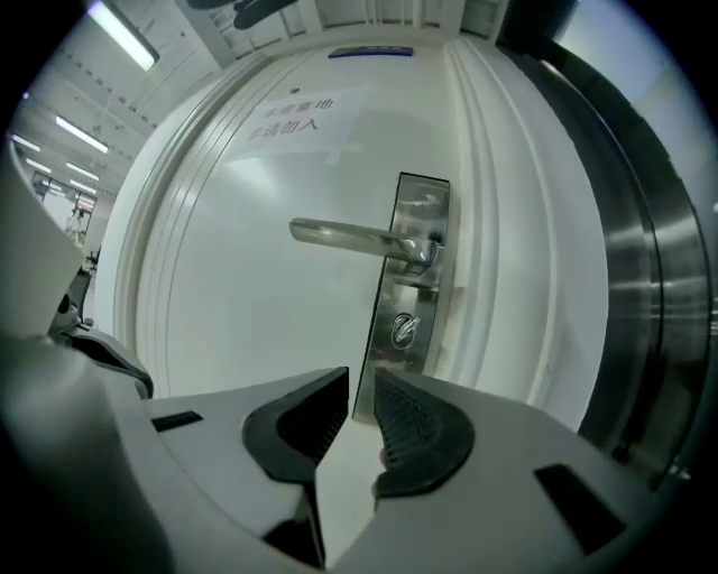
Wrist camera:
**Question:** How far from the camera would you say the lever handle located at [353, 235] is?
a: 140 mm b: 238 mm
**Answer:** a: 140 mm

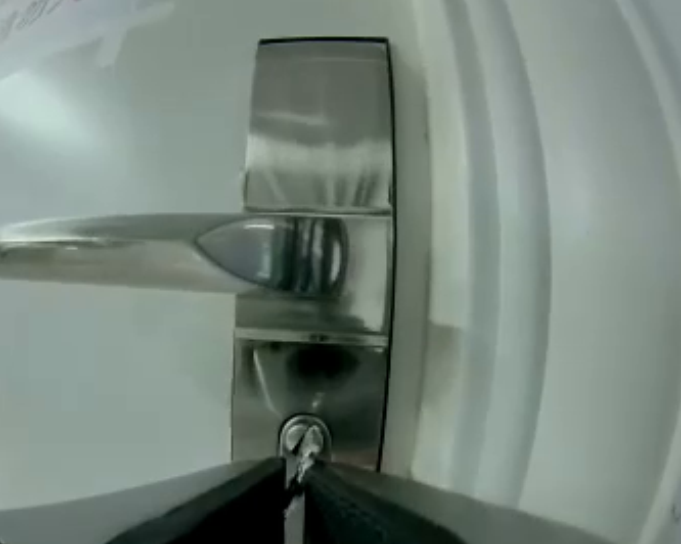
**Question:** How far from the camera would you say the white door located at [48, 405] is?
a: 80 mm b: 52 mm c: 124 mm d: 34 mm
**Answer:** c: 124 mm

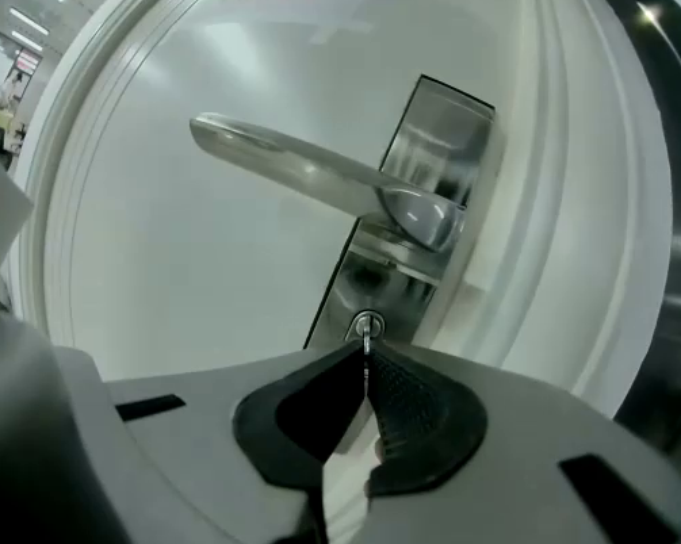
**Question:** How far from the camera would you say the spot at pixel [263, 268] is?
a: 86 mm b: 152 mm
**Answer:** b: 152 mm

